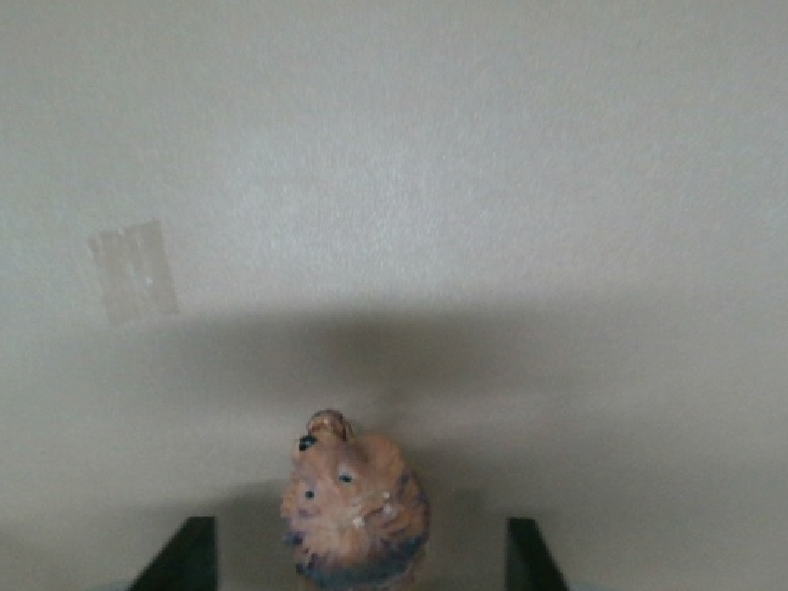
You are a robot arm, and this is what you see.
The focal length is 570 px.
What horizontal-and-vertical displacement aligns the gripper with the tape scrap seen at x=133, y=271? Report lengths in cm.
Left: 7.2 cm, up: 7.6 cm
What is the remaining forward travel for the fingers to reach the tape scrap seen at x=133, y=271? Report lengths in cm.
2.0 cm
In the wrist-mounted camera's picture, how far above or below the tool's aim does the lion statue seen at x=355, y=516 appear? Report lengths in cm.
Up: 3.1 cm
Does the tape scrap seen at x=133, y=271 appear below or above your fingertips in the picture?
Above
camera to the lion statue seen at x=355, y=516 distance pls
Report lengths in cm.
10.6 cm
